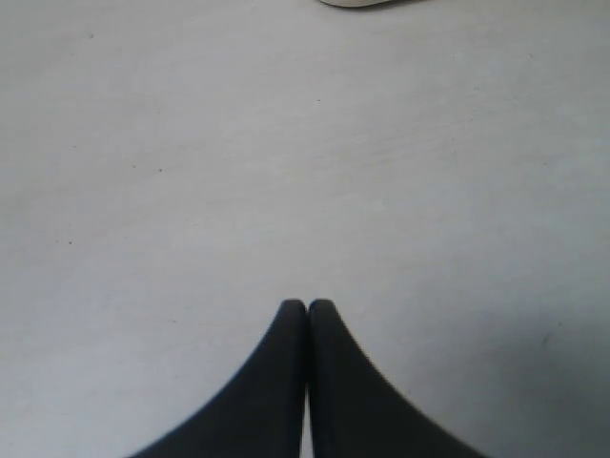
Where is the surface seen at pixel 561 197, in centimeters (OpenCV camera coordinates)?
(13.3, -0.6, 24.4)

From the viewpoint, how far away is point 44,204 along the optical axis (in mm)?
265

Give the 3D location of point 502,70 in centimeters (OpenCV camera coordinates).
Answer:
(12.1, -8.3, 28.6)

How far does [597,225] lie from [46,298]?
0.911 ft

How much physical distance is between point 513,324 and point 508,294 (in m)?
0.014

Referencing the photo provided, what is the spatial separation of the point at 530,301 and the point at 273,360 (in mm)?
176

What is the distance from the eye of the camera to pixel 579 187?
0.246 metres

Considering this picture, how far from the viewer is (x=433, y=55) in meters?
0.296

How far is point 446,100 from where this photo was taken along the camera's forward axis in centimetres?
27.9

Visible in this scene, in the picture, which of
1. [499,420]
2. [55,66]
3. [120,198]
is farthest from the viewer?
[55,66]

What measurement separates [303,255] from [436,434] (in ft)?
0.578

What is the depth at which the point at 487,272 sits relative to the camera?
0.749 feet

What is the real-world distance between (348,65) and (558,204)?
146mm

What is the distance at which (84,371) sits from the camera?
0.220m

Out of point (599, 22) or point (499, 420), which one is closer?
point (499, 420)

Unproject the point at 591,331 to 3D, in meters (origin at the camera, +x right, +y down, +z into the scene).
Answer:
(0.129, 0.055, 0.212)

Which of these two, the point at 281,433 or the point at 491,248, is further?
the point at 491,248

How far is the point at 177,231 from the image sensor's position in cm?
25.1

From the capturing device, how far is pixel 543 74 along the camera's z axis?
0.925 feet

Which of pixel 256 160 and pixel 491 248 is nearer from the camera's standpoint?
pixel 491 248

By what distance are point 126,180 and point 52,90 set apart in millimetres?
93

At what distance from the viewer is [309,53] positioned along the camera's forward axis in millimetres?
305

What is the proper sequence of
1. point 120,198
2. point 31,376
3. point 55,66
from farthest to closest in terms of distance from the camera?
point 55,66 > point 120,198 > point 31,376
